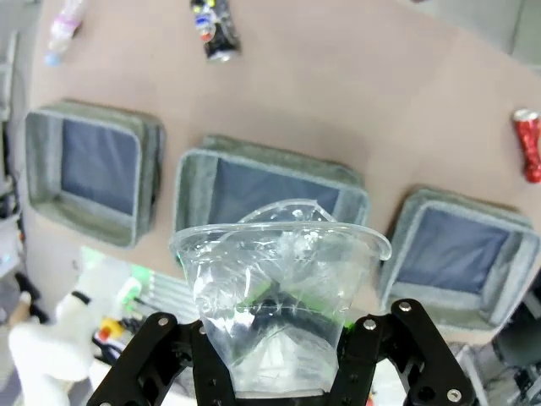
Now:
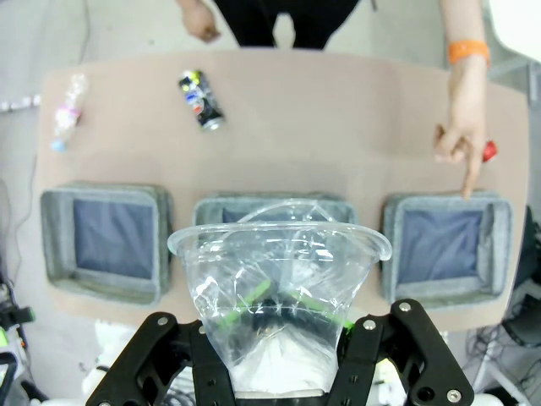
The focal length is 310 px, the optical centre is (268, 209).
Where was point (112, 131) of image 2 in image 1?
[111, 48]
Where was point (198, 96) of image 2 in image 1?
[210, 20]
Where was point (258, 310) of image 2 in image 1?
moved
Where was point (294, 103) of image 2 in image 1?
[329, 49]
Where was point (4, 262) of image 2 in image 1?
[12, 153]
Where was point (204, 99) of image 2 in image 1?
[217, 25]
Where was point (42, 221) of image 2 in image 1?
[27, 142]
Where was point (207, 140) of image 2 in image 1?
[214, 74]
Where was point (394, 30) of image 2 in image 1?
out of view
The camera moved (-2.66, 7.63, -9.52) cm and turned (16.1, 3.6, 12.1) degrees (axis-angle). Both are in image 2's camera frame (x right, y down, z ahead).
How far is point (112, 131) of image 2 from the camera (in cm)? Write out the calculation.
Match in image 1: (111, 48)
Lens distortion: too large to triangulate
Estimated depth ≈ 58.5 cm
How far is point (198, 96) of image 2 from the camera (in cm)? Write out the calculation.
Match in image 1: (210, 20)
Lens distortion: too large to triangulate
Estimated depth ≈ 53.5 cm
